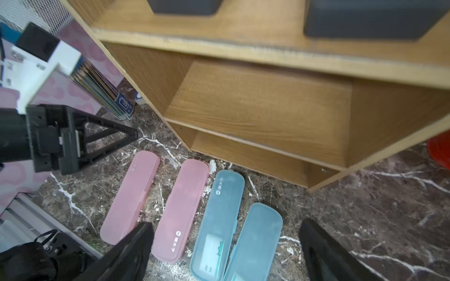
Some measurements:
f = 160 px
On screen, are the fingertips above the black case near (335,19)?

No.

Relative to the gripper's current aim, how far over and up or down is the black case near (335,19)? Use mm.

Go 66 mm to the right and 107 mm up.

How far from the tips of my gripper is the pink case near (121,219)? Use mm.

roughly 402 mm

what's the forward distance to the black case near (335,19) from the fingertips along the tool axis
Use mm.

Around 52 mm forward.

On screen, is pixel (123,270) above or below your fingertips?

In the picture, pixel (123,270) is below the fingertips.

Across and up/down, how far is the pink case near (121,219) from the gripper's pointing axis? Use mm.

The sideways and vertical offset from the gripper's axis to the pink case near (121,219) is 250 mm to the left and 244 mm down.

